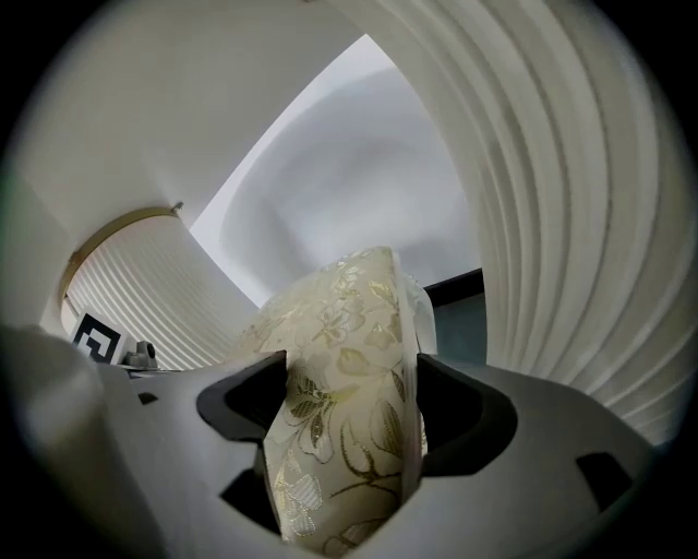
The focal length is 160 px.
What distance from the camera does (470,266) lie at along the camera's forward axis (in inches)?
17.00

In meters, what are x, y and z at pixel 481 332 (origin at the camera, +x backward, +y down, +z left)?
(-0.387, 0.158, -0.375)

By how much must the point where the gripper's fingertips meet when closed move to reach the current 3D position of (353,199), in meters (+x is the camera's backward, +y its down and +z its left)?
(-0.305, -0.260, -0.016)

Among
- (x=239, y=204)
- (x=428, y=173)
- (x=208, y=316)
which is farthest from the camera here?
(x=239, y=204)

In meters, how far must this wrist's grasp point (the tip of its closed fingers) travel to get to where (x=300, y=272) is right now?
0.528

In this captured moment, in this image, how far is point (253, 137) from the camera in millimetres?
303

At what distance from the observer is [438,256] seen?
441 mm

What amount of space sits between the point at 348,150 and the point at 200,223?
0.666 m

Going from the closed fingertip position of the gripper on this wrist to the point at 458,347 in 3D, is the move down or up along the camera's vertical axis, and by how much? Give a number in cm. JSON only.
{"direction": "down", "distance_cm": 14.8}

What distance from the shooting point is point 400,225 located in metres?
0.420

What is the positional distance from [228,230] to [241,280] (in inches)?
9.65

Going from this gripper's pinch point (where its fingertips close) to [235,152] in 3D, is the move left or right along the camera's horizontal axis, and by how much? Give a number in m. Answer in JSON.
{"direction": "left", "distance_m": 0.292}

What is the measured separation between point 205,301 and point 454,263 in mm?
625

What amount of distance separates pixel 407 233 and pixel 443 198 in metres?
0.129

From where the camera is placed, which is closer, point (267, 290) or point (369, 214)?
point (369, 214)

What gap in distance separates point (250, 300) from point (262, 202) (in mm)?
312

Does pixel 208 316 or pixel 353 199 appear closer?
pixel 208 316

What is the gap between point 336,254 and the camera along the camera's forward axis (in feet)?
1.715

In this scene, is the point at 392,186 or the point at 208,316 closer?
the point at 208,316

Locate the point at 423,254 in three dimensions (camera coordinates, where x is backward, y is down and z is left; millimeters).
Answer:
(-452, -65, -212)

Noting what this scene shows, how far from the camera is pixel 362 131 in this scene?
1.004 feet

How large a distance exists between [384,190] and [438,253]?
0.763 ft

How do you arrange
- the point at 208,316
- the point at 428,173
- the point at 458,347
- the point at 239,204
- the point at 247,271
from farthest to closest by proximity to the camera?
the point at 247,271 → the point at 239,204 → the point at 458,347 → the point at 428,173 → the point at 208,316

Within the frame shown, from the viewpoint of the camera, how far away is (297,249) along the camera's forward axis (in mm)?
547

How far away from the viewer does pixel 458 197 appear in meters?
0.334

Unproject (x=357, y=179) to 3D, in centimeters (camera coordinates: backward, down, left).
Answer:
(-38.0, -24.7, -1.6)

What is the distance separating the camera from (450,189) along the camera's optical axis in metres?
0.329
